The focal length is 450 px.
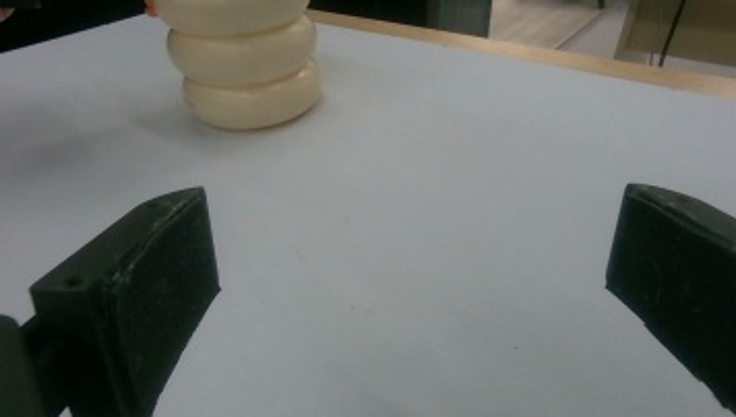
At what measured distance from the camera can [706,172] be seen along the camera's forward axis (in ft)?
0.816

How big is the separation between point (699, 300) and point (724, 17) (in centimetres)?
154.6

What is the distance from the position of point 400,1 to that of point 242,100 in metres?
1.331

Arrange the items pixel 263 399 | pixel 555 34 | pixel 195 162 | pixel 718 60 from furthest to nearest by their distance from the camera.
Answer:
pixel 555 34 > pixel 718 60 > pixel 195 162 > pixel 263 399

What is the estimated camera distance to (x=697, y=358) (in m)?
0.071

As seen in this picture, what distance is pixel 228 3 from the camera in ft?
0.873

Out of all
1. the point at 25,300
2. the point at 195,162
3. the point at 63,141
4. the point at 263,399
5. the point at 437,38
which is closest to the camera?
the point at 263,399

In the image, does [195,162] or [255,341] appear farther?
[195,162]

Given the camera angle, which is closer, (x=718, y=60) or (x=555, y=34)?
(x=718, y=60)

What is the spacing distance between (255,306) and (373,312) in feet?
0.169

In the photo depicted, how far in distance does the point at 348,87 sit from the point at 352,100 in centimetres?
2.5

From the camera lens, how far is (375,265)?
210 millimetres

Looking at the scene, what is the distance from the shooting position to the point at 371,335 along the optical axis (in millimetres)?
179

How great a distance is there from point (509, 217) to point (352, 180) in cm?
9.3

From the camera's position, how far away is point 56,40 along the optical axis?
1.725ft

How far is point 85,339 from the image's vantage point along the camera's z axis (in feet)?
0.205

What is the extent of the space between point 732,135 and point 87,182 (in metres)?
0.408

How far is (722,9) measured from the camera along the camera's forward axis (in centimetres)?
119.3

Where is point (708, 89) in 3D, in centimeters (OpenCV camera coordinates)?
(29.8, -10.4, 38.6)

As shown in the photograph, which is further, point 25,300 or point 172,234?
point 25,300

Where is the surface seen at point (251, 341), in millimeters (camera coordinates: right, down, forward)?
(-47, 54, 181)

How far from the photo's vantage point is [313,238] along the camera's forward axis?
0.749ft

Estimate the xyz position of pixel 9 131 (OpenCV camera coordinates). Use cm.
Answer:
(-27.2, -5.9, 34.8)
